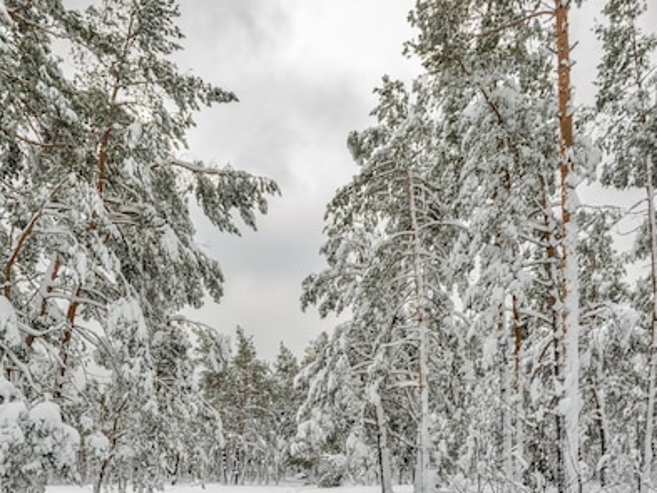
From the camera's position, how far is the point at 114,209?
39.9 feet

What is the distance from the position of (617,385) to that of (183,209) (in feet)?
66.5

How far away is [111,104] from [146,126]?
0.72 meters

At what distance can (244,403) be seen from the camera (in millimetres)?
46359

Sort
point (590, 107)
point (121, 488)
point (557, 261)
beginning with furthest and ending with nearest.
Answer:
point (121, 488)
point (590, 107)
point (557, 261)

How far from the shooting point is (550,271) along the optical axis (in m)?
11.4

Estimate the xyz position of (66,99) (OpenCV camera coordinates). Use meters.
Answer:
(-4.40, -2.46, 8.83)

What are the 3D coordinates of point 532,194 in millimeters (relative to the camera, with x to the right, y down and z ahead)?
(3979, -1008, 11054)

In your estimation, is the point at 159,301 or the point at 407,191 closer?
the point at 159,301

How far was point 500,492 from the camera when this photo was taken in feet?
24.7

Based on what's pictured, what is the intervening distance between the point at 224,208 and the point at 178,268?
5.74 ft

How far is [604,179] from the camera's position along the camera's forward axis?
1110 cm

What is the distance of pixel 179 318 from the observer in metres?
12.7

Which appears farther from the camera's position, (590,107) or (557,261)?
(590,107)

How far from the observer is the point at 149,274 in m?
11.9

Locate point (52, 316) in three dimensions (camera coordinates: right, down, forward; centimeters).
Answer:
(-525, 134, 994)

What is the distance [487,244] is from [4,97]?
923 cm

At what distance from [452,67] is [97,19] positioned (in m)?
6.85

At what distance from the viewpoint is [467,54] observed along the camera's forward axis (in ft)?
29.6

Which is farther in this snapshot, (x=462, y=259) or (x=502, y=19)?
(x=462, y=259)

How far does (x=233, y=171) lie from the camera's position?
39.1ft

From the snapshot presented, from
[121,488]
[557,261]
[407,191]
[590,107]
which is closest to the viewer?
[557,261]

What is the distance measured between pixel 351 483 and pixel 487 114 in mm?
33596
